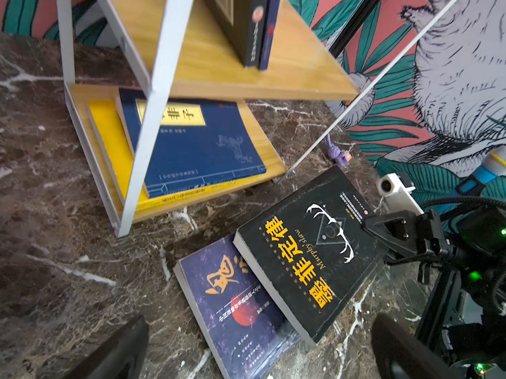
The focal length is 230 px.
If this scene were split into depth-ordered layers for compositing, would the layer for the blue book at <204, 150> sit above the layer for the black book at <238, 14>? No
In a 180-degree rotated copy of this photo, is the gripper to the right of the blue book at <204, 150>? No
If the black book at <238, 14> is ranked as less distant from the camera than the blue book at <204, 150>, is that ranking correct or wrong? Correct
